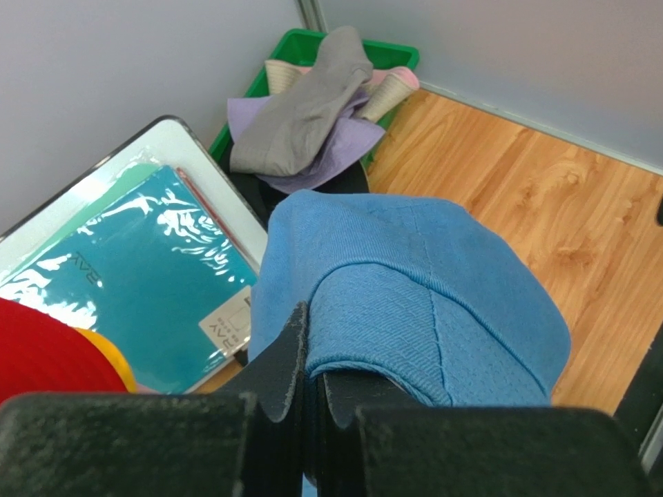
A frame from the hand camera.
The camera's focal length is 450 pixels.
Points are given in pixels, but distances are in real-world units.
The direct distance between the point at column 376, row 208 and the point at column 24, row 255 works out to 529 millimetres.
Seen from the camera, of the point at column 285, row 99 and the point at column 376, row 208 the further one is the point at column 285, row 99.
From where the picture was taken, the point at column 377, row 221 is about 141 millimetres away.
